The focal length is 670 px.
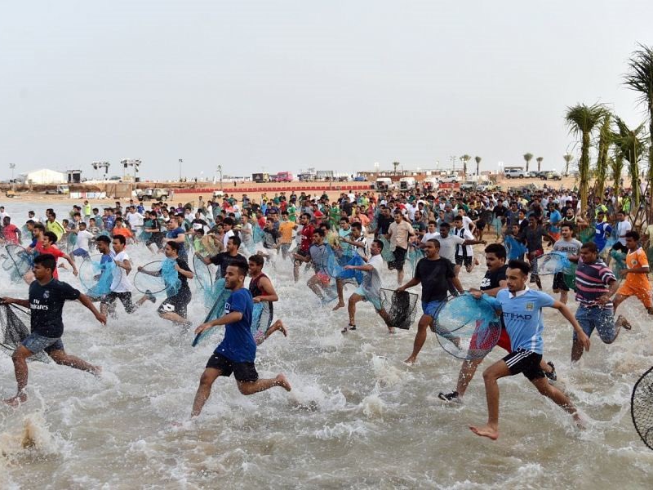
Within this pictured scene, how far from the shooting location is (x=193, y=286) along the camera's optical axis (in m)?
13.8

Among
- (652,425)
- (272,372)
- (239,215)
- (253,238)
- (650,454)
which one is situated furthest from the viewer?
(239,215)

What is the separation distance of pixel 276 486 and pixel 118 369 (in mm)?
4120

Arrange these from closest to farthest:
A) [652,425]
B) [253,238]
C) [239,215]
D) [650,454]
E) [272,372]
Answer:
1. [652,425]
2. [650,454]
3. [272,372]
4. [253,238]
5. [239,215]

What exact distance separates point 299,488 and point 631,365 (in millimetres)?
5123

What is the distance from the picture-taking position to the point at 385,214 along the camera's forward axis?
702 inches

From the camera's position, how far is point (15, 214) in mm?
51411

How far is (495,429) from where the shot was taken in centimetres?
599

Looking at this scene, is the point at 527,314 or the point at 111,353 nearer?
the point at 527,314

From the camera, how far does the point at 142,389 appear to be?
814 cm

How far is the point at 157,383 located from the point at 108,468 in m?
2.45

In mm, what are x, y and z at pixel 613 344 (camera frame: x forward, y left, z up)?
(9742, -4194, -1450)

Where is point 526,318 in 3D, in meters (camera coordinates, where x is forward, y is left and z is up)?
(6.05, -1.81, -0.67)

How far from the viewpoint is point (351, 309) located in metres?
10.4

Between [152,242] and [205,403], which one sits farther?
[152,242]

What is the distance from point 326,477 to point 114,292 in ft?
18.8

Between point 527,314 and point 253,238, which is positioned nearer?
point 527,314

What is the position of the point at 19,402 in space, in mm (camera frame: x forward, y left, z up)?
(7253, 3357, -1716)

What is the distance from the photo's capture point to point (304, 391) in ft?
25.2

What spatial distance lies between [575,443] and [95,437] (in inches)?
185

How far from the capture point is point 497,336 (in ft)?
21.9

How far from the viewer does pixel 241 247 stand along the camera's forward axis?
57.6ft

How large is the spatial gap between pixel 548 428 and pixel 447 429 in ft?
3.30
